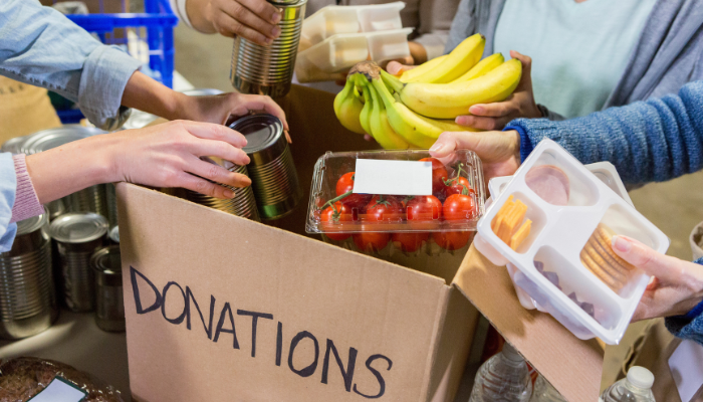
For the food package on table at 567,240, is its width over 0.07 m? yes
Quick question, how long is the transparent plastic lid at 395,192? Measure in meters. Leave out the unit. 0.17
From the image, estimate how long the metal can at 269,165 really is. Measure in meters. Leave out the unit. 0.12
